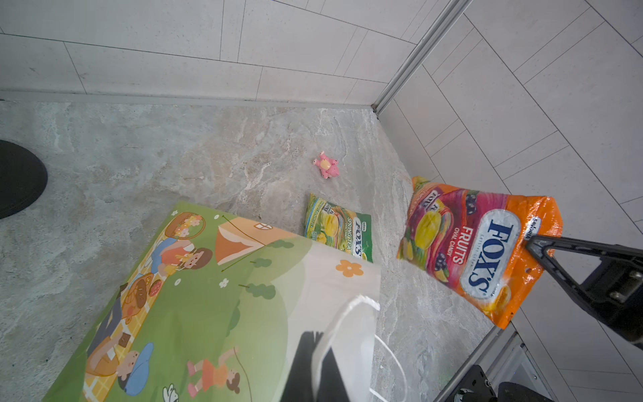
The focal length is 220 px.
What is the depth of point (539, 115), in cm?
50.2
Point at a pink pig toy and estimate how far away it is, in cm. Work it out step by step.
Location: (327, 165)
Edges: (319, 154), (336, 177)
Size in pixels = sqrt((336 - 319)**2 + (177 - 154)**2) = 29 px
Real size ~ 6.7 cm
Depth = focal length * real size / size in pixels = 220 * 6.7 / 29 = 50.8 cm
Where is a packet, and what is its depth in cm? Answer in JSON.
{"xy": [470, 230], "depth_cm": 27.9}
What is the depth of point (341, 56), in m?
0.574
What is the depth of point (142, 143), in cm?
39.7
